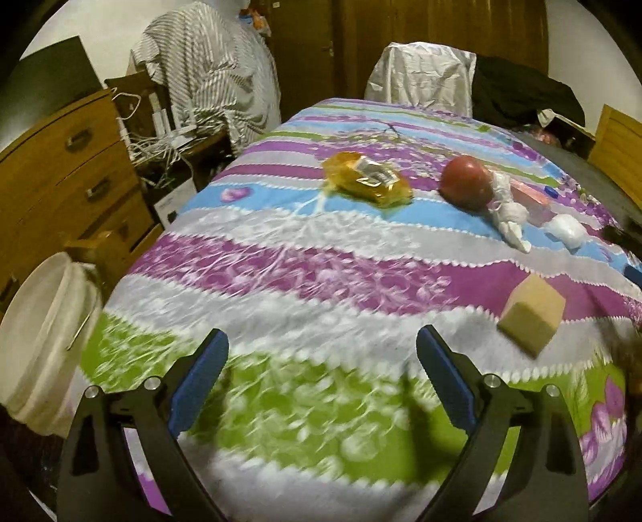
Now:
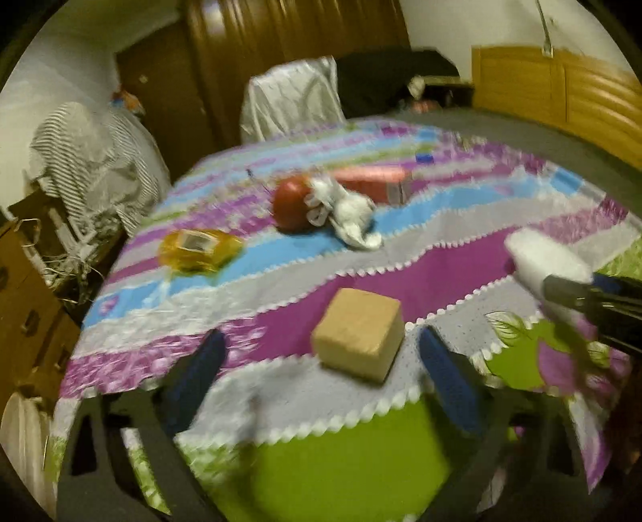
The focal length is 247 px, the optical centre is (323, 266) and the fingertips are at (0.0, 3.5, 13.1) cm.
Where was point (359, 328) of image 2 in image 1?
[546, 307]
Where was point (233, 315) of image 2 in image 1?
[415, 256]
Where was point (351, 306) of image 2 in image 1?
[539, 289]
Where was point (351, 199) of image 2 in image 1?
[515, 202]
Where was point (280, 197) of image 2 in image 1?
[457, 170]
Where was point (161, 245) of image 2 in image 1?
[326, 159]
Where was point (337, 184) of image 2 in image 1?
[509, 183]
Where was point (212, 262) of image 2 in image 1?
[387, 197]
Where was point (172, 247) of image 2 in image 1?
[342, 166]
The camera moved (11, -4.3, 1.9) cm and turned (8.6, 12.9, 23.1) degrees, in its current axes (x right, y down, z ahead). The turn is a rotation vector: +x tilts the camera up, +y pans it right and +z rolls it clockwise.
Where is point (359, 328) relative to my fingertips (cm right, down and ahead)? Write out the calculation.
Same point in image 1: (546, 307)
Lens distortion: too large to triangulate
Depth by eye ≈ 12.9 cm
Right of the camera ≈ 1.9 cm
Down from the camera ≈ 3.4 cm
Offset = (right, down, depth) − fingertips = (1.9, 3.4, 12.9) − (0.0, 3.5, 13.1) = (1.9, -0.1, -0.2) cm
Between the fingers? yes
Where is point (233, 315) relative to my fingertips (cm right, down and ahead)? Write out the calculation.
Same point in image 1: (415, 256)
Lens distortion: too large to triangulate
Depth by eye ≈ 20.6 cm
Right of the camera ≈ -8.0 cm
Down from the camera ≈ 4.4 cm
Offset = (right, down, depth) − fingertips = (-8.0, 4.4, 20.6) − (0.0, 3.5, 13.1) = (-8.0, 0.9, 7.5) cm
Between the fingers? no
